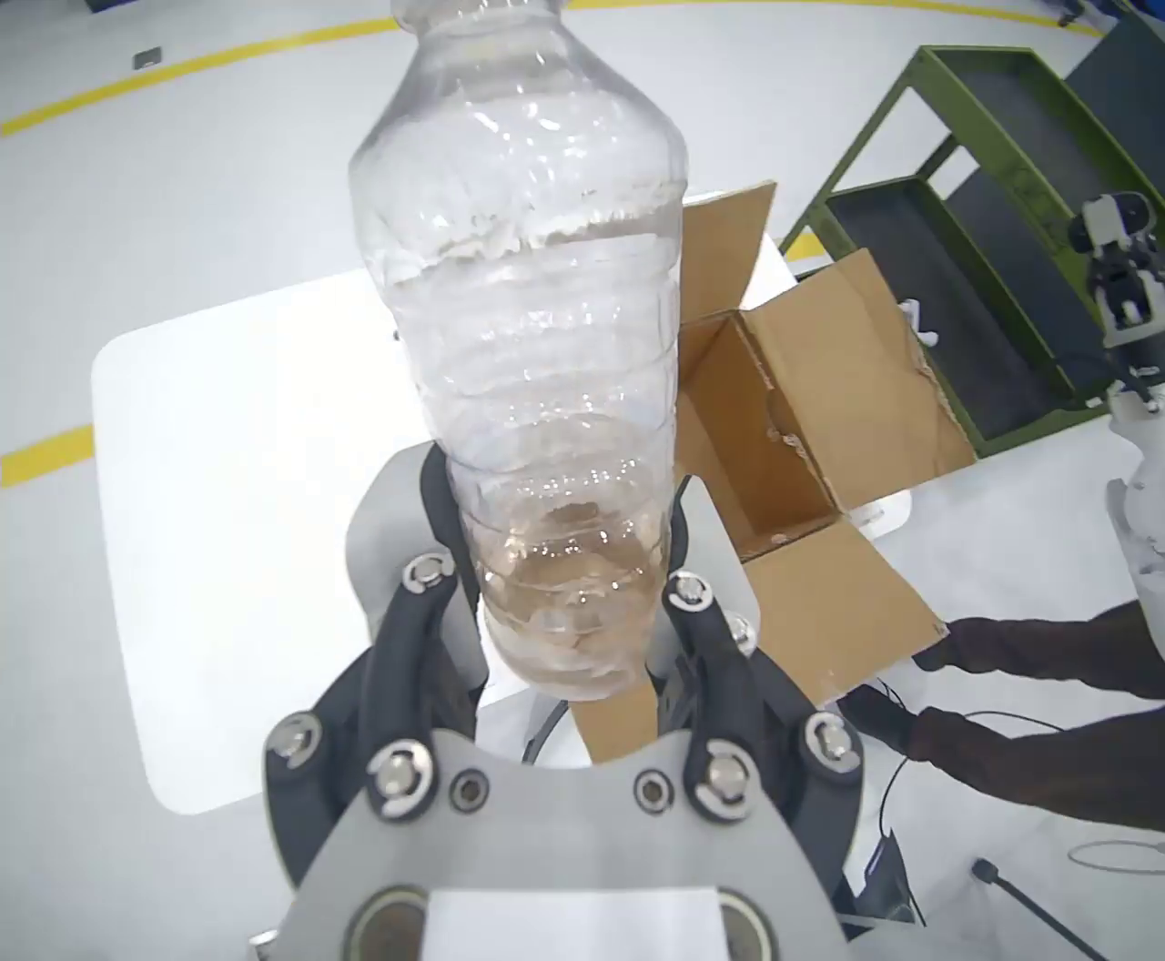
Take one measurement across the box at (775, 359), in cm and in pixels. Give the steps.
Actual size ≈ 39.1 cm
Edge pixels: (700, 202), (916, 651)
Apparent size = √((916 − 700)² + (651 − 202)²) = 498 px
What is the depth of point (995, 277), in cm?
92.1
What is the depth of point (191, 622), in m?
0.464
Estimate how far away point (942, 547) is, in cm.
128.4
